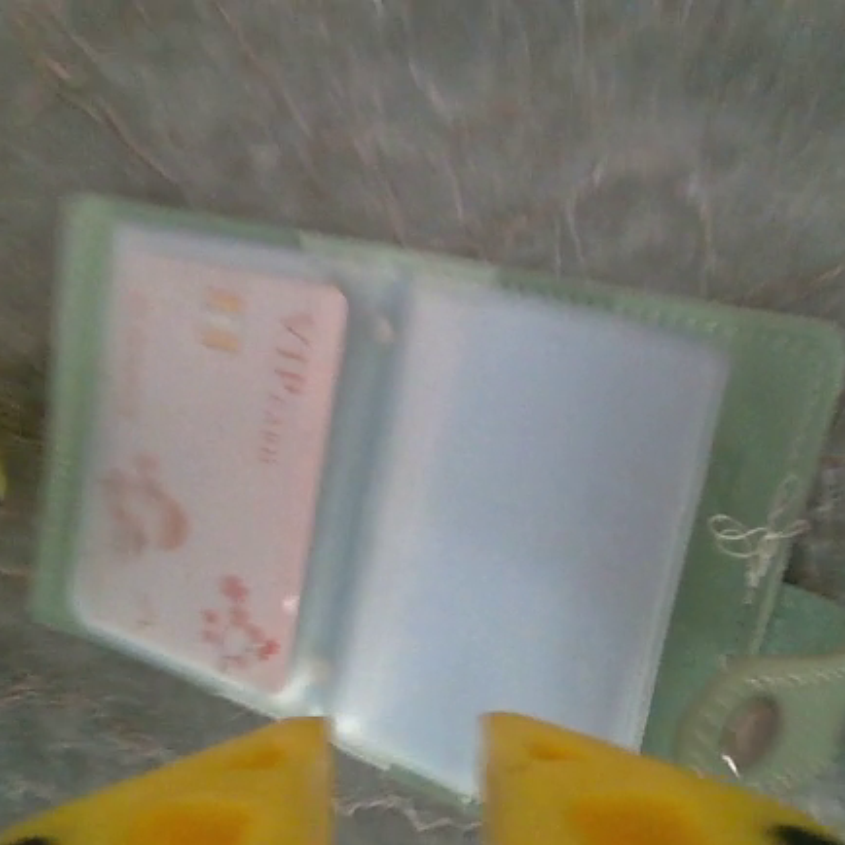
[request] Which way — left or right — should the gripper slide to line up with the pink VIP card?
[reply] left
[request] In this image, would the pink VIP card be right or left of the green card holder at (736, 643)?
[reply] left
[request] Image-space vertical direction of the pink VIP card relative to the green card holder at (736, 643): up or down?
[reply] up
